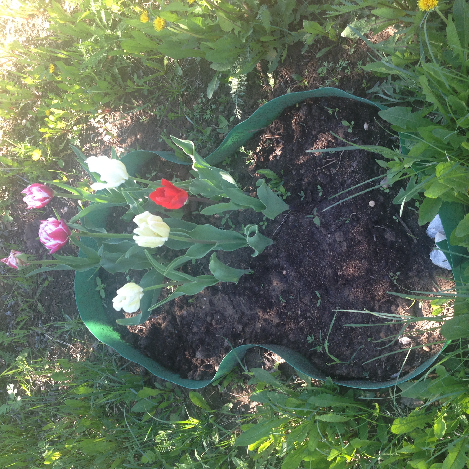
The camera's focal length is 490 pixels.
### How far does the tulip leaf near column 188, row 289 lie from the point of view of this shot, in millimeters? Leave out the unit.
880

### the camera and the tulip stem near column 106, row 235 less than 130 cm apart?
Yes.

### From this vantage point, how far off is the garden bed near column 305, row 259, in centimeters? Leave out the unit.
95.1

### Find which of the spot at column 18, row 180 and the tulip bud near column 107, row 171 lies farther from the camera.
spot at column 18, row 180

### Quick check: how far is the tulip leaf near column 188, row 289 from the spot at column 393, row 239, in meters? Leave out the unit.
0.379

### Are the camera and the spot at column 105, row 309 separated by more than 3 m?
No.

